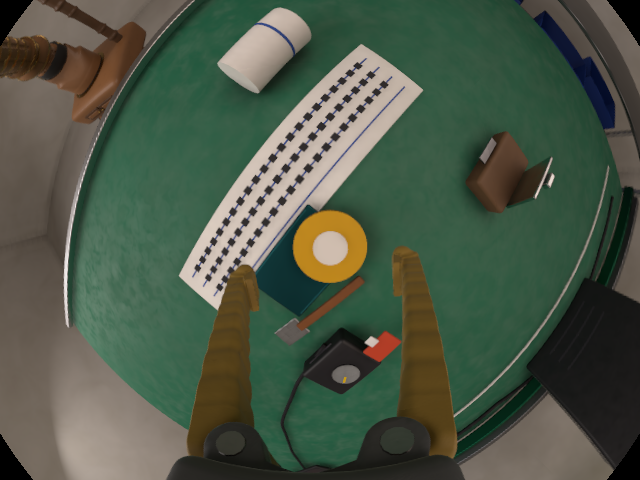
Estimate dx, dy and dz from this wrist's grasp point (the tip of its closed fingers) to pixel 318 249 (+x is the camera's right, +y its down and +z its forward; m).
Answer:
(-0.006, -0.020, 0.129)

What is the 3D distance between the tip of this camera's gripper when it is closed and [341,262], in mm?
139

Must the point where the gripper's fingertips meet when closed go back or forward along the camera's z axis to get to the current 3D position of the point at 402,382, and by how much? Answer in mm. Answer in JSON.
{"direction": "back", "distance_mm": 164}

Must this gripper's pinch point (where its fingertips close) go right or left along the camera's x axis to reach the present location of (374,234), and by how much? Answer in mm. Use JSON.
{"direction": "right", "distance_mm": 91}

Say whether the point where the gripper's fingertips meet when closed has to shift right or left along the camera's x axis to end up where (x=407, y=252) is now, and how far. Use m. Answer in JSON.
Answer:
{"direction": "right", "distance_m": 0.080}

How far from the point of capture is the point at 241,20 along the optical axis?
0.988 ft

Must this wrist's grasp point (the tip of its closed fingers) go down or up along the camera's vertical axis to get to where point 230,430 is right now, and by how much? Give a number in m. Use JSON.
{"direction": "down", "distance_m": 0.021}

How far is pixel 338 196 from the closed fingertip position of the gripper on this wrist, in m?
0.183

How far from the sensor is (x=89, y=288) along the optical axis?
0.442m

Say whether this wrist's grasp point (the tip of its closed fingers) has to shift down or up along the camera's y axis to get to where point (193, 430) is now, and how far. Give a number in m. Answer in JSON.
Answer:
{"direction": "down", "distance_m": 0.027}

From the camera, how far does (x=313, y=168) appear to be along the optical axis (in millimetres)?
365

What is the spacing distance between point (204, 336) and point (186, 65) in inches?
24.21

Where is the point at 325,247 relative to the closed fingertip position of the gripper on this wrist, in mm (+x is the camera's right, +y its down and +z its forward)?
(5, -23, 128)

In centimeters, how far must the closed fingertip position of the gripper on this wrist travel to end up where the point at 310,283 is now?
17.4

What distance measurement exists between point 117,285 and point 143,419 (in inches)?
70.03

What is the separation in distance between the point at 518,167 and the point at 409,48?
1.054 ft

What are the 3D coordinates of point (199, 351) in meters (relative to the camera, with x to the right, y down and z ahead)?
(-0.297, 0.275, 0.454)

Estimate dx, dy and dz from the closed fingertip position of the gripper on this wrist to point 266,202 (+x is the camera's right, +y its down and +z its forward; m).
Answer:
(-0.096, -0.100, 0.147)

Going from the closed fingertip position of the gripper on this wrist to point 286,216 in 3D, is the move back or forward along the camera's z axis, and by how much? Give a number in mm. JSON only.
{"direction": "forward", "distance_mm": 151}

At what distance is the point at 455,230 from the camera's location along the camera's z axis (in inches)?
14.99
